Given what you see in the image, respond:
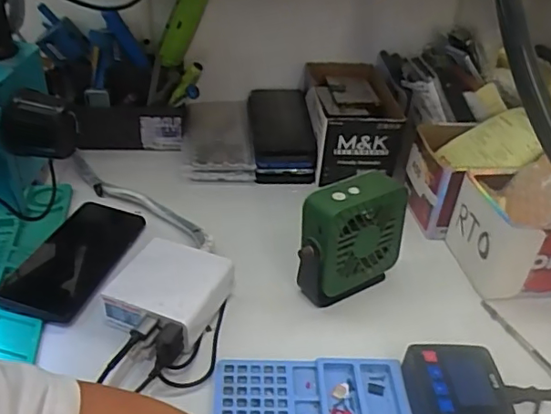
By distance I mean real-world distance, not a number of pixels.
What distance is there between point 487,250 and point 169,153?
1.357 ft

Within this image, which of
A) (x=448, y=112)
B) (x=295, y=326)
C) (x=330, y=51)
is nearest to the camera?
(x=295, y=326)

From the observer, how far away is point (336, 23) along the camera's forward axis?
712 mm

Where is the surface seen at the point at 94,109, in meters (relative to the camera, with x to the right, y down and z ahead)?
(-0.231, -0.123, 0.698)

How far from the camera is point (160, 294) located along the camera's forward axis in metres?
0.456

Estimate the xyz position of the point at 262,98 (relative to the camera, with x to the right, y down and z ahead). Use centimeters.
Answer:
(-1.7, -14.8, 75.0)

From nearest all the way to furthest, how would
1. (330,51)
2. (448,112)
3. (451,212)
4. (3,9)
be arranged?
(3,9), (451,212), (448,112), (330,51)

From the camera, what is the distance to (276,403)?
0.414 meters

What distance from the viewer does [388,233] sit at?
51.0 centimetres

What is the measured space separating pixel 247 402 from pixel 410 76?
1.374 ft

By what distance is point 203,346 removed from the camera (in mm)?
467

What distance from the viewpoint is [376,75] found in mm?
748

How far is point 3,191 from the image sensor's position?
0.445 metres

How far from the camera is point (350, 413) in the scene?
16.17 inches

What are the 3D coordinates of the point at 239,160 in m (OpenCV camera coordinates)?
(-0.044, -0.056, 0.659)

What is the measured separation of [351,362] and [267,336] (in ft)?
0.326

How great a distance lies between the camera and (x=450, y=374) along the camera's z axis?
41.9 centimetres

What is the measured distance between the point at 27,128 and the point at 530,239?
0.439 meters

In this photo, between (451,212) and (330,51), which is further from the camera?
(330,51)

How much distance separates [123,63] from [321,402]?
496 millimetres

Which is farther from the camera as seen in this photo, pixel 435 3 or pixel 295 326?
pixel 435 3

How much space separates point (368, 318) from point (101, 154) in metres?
0.412
